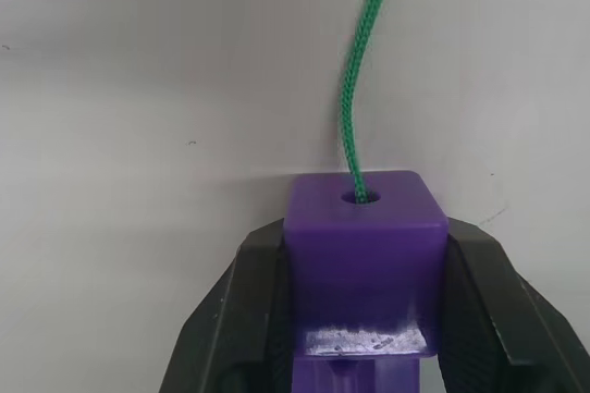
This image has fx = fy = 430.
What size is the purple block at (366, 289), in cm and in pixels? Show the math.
Actual size ≈ 3.0 cm
Endpoints: (365, 204), (368, 357)
Size in pixels = sqrt((368 - 365)^2 + (357 - 204)^2) = 153 px
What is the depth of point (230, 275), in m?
0.071
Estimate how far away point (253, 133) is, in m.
0.093
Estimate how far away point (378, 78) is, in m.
0.086
